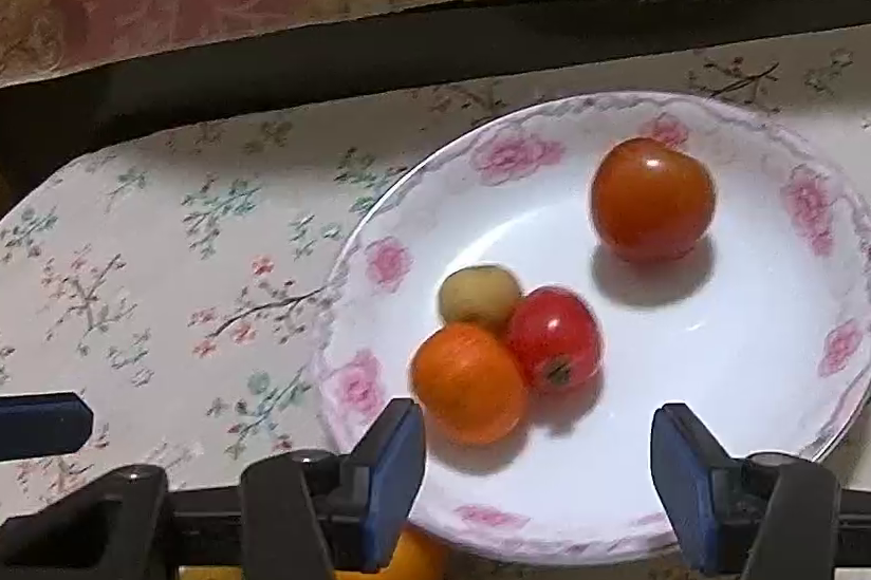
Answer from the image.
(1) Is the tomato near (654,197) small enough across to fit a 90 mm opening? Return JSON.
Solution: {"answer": true}
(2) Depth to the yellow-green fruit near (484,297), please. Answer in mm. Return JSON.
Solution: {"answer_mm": 251}
